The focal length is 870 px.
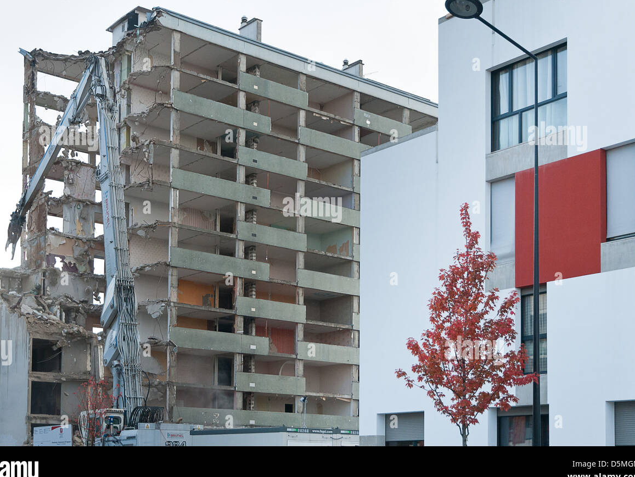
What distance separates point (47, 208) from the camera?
194ft

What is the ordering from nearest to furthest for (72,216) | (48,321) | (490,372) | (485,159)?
(490,372)
(485,159)
(48,321)
(72,216)

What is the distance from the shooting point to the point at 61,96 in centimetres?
6281

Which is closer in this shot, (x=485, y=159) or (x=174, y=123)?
(x=485, y=159)

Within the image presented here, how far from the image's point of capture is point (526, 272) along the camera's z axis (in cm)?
2442

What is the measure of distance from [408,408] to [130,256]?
30.4 metres

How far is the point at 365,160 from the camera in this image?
32.0m

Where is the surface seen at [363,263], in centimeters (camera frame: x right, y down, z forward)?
(163, 89, 3127)

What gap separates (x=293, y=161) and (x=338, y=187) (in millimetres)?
4459

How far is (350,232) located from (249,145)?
32.6 ft

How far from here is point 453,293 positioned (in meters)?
23.3

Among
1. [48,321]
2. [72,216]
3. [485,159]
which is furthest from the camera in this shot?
[72,216]

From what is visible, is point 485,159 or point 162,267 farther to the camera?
point 162,267

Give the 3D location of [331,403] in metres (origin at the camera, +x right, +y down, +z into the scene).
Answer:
(0.95, 11.44, 60.73)

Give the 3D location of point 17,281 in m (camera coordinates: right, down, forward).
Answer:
(-19.42, 2.75, 56.43)

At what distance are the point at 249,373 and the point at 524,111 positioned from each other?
32.4 m

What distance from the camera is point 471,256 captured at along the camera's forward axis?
2361cm

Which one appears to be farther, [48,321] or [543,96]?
[48,321]

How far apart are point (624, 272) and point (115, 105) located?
73.4 ft

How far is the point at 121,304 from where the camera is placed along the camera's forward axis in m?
32.3

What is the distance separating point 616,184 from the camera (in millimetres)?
22758

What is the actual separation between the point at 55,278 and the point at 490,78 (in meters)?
37.5

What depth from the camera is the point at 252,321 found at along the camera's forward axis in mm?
56724
